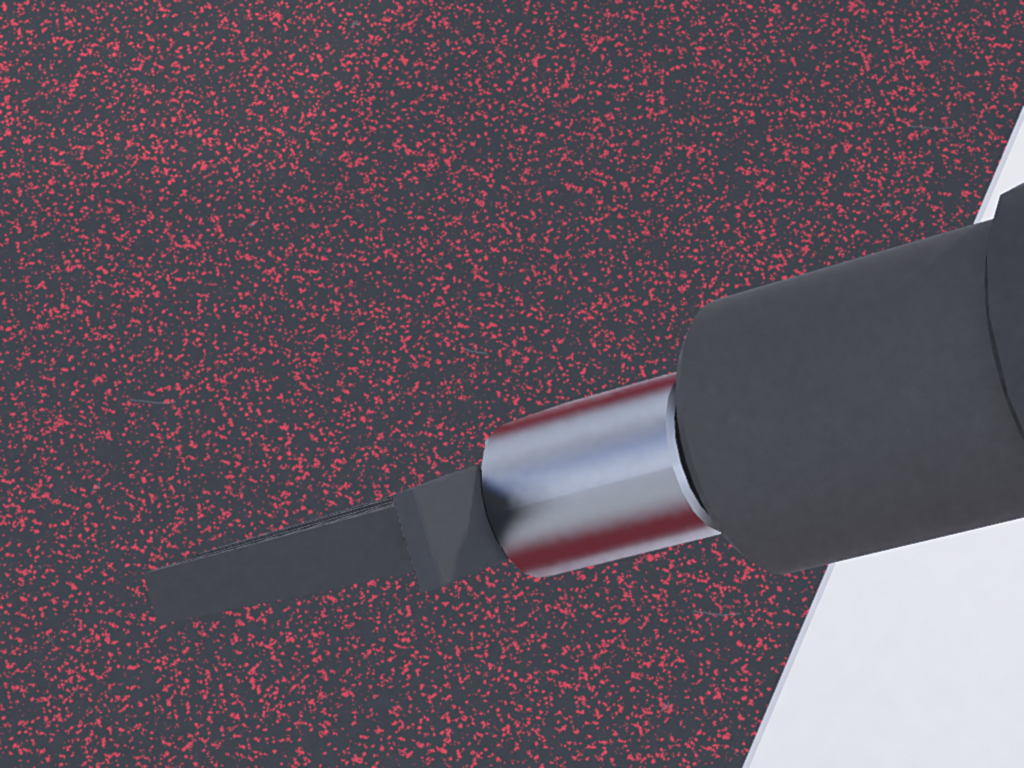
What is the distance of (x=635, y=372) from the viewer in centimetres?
163.5

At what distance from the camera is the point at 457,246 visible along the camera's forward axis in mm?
1676

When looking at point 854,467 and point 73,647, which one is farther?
point 73,647

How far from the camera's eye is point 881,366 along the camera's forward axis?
1.932ft

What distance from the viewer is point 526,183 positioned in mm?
1695

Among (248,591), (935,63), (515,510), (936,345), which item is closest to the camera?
(936,345)

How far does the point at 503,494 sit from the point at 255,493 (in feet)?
3.224

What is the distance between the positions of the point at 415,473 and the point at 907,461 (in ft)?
3.369

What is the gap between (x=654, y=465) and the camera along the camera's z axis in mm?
614

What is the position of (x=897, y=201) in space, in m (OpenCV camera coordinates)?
(0.209, -0.099, 1.682)

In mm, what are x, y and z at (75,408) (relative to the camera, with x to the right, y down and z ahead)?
(-230, 13, 1634)

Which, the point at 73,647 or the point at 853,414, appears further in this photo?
the point at 73,647

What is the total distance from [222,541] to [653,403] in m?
0.993

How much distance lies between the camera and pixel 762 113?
5.620ft

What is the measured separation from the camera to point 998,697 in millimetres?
884

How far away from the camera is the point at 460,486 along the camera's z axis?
63.1 cm

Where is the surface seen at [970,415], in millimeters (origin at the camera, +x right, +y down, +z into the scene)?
(86, 6, 581)

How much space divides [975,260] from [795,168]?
1114mm

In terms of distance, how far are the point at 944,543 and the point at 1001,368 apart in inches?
13.28

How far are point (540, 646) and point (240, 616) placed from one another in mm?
153

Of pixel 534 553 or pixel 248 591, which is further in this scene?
pixel 248 591

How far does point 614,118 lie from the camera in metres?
1.714

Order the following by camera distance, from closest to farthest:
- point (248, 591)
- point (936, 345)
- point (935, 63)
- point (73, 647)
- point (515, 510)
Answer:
point (936, 345)
point (515, 510)
point (248, 591)
point (73, 647)
point (935, 63)
